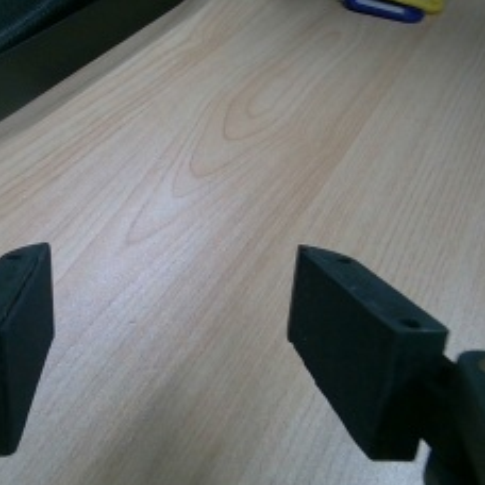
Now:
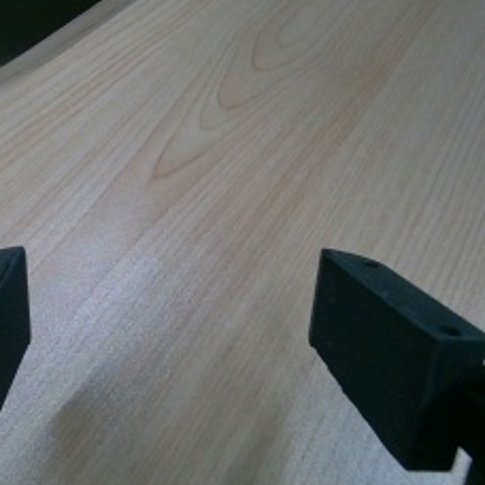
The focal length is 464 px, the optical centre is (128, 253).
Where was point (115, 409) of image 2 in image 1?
[82, 470]
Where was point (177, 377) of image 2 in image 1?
[141, 440]
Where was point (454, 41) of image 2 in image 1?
[407, 117]
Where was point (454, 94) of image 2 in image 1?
[405, 168]
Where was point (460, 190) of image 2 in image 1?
[407, 261]
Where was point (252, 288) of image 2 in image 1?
[213, 353]
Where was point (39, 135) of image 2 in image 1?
[22, 197]
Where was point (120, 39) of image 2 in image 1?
[101, 104]
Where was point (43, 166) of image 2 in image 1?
[24, 228]
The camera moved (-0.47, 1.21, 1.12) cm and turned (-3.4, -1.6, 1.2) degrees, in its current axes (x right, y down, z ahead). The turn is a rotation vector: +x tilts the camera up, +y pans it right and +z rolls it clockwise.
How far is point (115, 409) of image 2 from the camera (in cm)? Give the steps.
In image 1: (82, 470)
Lens distortion: small
Corrected for the turn = (82, 470) rotated by (3.4, 1.6, -1.2) degrees = (100, 438)
Disparity in y = 438 − 409 = 29 px
Pixels from centre = 438 − 253 = 185 px
Depth = (focal length × move down − pixels from centre × move ahead) / disparity = (464 × 1.21 − 185 × 1.12) / 29 = (561.44 − 207.2) / 29 = 354.24 / 29 = 12.2 cm
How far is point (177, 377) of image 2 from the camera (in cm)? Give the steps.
In image 1: (141, 440)
Lens distortion: small
Corrected for the turn = (141, 440) rotated by (3.4, 1.6, -1.2) degrees = (157, 408)
Disparity in y = 408 − 377 = 31 px
Pixels from centre = 408 − 253 = 155 px
Depth = (focal length × move down − pixels from centre × move ahead) / disparity = (464 × 1.21 − 155 × 1.12) / 31 = (561.44 − 173.6) / 31 = 387.84 / 31 = 12.5 cm
